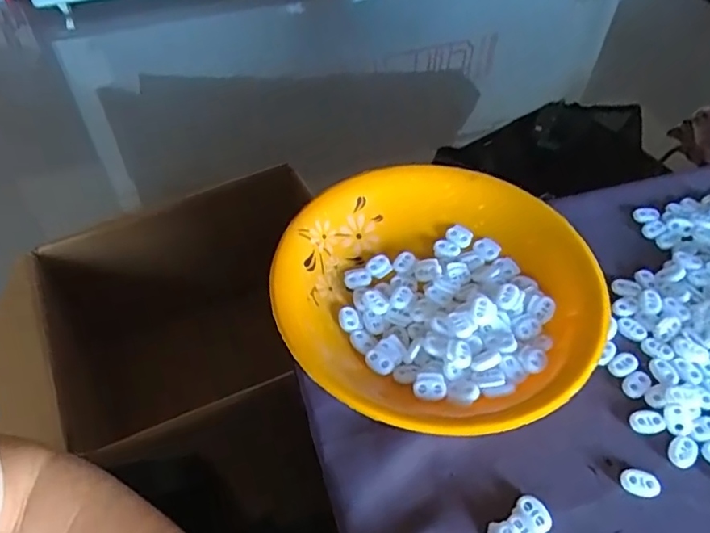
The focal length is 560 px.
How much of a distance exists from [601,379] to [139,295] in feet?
3.09

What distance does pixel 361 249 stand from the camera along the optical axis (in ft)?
1.58

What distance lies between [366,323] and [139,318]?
2.867 ft

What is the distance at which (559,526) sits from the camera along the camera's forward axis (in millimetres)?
350

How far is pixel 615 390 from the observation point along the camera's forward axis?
41.2cm

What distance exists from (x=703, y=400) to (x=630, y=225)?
18.4 centimetres

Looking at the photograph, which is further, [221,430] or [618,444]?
[221,430]

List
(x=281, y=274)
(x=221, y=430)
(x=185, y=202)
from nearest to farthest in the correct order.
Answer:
(x=281, y=274), (x=221, y=430), (x=185, y=202)

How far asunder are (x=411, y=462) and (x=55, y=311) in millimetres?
956

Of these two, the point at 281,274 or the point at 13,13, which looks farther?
the point at 13,13

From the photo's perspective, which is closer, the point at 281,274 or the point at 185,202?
the point at 281,274

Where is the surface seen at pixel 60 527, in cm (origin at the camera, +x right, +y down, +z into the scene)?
(-15.3, 13.5, 28.2)

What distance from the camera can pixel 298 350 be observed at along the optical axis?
389 millimetres

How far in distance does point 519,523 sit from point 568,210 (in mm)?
298

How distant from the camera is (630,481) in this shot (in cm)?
36.7

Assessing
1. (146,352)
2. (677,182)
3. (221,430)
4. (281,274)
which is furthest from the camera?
(146,352)

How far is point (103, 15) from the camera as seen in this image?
2.04m

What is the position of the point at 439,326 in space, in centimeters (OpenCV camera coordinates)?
(6.2, 4.5, 41.6)

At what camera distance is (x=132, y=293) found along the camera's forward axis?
1.11 metres

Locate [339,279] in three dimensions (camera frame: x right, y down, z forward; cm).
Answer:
(-1.3, 1.1, 46.2)

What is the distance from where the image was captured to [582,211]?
1.753 ft

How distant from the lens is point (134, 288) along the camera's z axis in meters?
1.11

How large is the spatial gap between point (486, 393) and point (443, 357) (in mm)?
39
